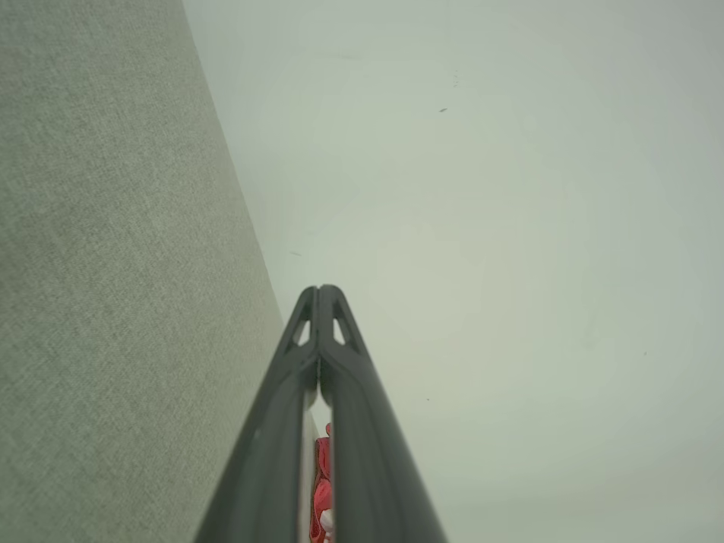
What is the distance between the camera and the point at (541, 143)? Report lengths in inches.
It's about 21.3in away.
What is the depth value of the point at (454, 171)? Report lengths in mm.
That's 555mm.
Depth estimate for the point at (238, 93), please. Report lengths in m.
About 0.489m.
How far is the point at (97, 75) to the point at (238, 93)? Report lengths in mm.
337mm
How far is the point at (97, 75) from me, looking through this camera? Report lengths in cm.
It's about 18.2cm away.
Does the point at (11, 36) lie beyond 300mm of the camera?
No
